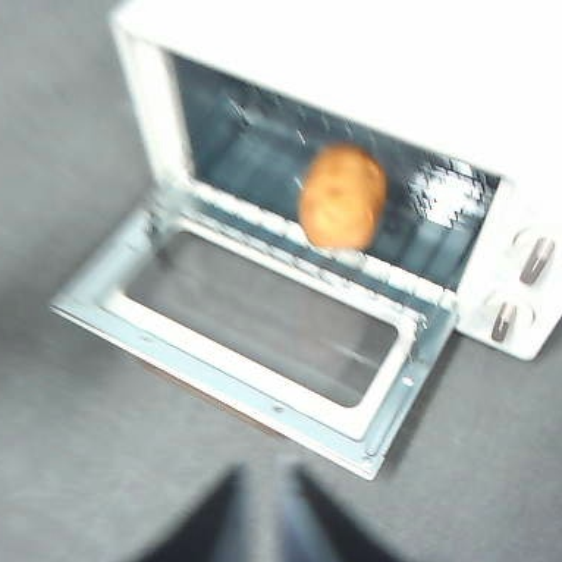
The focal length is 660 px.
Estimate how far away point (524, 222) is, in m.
0.416
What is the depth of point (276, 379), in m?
0.510
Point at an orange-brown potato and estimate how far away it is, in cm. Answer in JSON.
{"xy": [341, 204], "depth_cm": 47.4}
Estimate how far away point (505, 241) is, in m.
0.437
